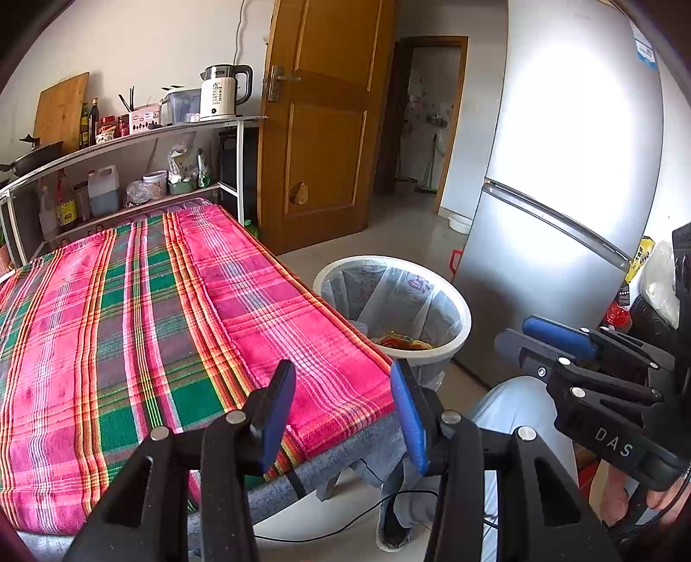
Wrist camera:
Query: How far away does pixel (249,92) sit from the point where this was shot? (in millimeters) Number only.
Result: 752
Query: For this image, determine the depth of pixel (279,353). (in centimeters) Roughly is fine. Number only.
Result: 22
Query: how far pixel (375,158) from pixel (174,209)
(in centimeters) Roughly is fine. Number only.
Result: 122
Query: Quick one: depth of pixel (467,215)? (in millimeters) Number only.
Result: 2264
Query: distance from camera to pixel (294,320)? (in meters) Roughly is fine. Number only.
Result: 0.26
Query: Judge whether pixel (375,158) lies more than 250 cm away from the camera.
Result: no
